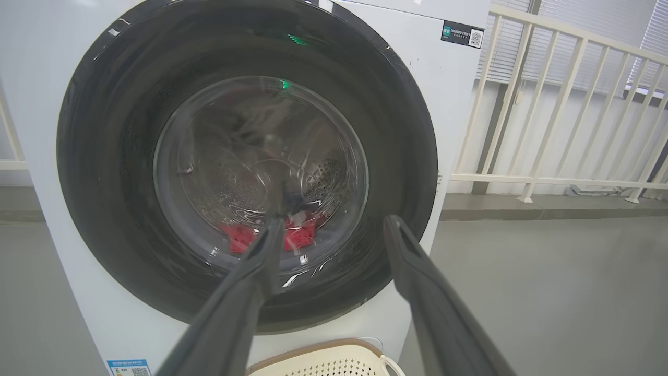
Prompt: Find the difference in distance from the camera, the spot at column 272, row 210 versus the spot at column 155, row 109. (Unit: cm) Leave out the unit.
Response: 18.0

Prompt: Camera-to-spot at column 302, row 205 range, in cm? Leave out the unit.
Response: 47.7

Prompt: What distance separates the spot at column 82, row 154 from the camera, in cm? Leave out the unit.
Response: 28.1

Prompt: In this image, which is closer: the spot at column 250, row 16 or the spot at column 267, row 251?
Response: spot at column 267, row 251

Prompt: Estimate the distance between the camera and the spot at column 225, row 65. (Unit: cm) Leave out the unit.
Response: 28.9

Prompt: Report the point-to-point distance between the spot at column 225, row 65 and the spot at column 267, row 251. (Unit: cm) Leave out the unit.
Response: 28.8

